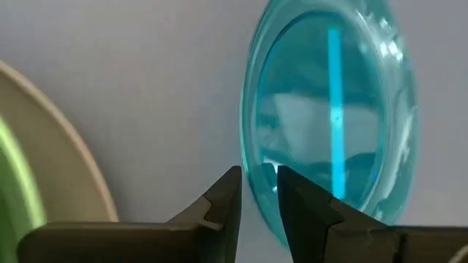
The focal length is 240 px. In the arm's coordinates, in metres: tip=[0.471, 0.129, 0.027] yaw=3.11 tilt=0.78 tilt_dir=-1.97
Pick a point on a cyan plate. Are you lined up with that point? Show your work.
Cyan plate: pixel (330, 125)
Going straight down, the gripper lands at: (235, 185)
Offset right in the picture ≈ 0.062 m
Offset up in the picture ≈ 0.041 m
Picture right, in the arm's axes = (cos(yaw), sin(yaw)) = (cos(3.11), sin(3.11)) = (-1.000, 0.032)
Picture up, in the arm's axes = (-sin(yaw), cos(yaw)) = (-0.032, -1.000)
Move = offset right * picture right + offset up * picture up = 0.062 * (-1.000, 0.032) + 0.041 * (-0.032, -1.000) = (-0.063, -0.039) m
New position = tip + move = (0.471, 0.129) + (-0.063, -0.039) = (0.408, 0.090) m
Distance to move = sqrt((-0.063)^2 + (-0.039)^2) = 0.074 m
Lined up (within 0.02 m)? 0.074 >= 0.02, so no
